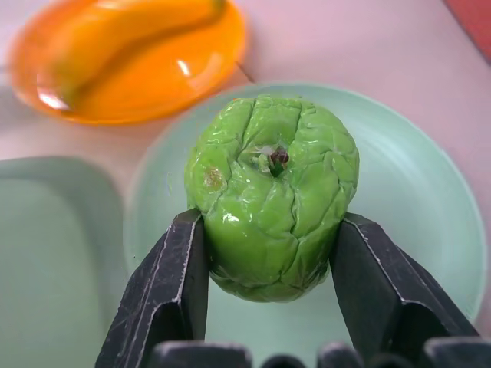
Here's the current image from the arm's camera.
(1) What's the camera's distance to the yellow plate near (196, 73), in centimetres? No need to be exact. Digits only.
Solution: 25
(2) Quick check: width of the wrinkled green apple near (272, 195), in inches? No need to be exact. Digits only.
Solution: 2
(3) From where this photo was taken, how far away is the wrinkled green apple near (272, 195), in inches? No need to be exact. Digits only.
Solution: 3
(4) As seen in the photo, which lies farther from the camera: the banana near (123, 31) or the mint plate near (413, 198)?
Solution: banana
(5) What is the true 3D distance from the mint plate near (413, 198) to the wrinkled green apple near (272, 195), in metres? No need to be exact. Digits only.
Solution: 0.15
